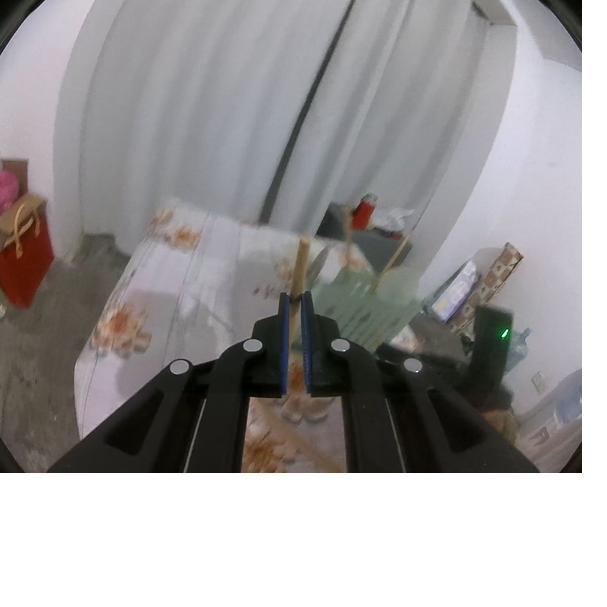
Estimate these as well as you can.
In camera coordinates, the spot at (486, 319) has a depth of 18.6 centimeters.
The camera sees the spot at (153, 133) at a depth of 76.0 centimeters.
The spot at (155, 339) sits 25.7 centimeters from the camera.
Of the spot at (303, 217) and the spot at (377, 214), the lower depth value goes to the spot at (303, 217).
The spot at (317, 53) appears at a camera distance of 74.8 centimeters.
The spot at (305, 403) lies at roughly 25.8 centimeters from the camera.
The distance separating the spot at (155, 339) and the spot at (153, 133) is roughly 83.8 centimeters.
